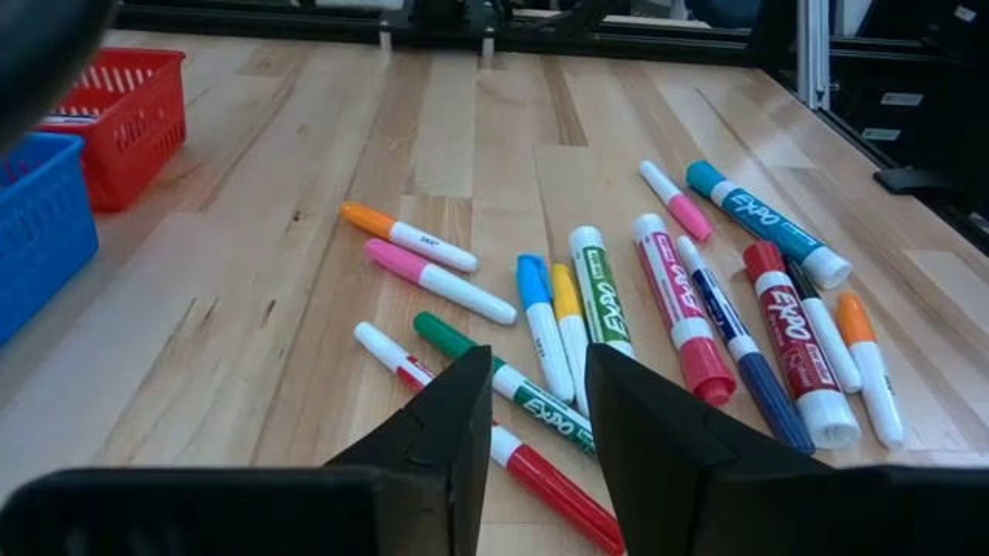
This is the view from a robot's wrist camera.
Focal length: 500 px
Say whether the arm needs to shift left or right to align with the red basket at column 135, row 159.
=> Should be left.
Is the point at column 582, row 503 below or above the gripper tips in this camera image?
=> In the camera image, the point at column 582, row 503 is below the gripper tips.
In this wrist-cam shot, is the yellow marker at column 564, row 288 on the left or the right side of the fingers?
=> Right, judging by the image.
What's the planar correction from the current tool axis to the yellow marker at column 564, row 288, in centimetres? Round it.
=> Move 2cm to the right and 3cm down.
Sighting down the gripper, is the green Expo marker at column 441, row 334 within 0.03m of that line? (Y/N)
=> N
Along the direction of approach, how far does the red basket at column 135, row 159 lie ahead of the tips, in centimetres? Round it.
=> Something like 19cm.
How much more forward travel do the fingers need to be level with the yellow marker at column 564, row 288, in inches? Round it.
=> 5in or so.
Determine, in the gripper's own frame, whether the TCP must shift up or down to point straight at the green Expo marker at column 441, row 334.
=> Go down.
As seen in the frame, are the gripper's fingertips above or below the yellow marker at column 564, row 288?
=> The gripper's fingertips appear below the yellow marker at column 564, row 288 in the frame.
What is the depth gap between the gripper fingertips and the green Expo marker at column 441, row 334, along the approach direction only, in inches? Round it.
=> Still 4in.
